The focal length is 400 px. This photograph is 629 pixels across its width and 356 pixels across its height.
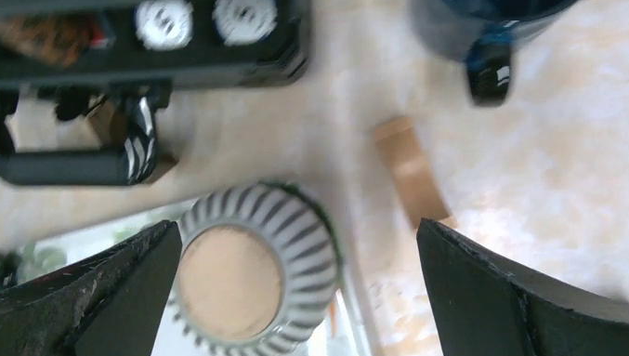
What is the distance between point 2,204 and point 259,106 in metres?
0.240

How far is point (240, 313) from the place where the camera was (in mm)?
206

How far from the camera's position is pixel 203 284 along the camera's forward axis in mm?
210

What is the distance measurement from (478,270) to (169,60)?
8.38 inches

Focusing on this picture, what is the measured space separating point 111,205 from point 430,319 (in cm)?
25.1

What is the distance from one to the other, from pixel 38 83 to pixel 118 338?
0.749 ft

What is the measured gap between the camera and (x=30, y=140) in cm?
32.7

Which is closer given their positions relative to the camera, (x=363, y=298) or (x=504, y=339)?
(x=504, y=339)

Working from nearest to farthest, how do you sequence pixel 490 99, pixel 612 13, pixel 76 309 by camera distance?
pixel 76 309
pixel 490 99
pixel 612 13

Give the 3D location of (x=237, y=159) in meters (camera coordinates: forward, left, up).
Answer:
(0.293, 0.056, 0.014)

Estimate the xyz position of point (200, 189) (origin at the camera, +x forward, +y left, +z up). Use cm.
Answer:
(29.8, 8.5, -0.8)

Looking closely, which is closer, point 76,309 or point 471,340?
point 76,309

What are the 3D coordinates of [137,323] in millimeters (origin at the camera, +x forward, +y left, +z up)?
(110, 49, -40)

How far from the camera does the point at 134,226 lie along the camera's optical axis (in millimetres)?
297

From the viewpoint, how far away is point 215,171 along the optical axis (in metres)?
0.296

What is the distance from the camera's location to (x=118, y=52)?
0.249 meters

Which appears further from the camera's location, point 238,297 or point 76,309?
point 238,297

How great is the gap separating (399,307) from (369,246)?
0.044 m

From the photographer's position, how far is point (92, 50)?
25.3cm

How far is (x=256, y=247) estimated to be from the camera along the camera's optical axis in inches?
8.05

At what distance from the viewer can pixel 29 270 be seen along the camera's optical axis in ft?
1.052

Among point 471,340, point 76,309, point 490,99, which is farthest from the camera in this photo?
point 490,99

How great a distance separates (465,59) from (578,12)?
3.31 inches
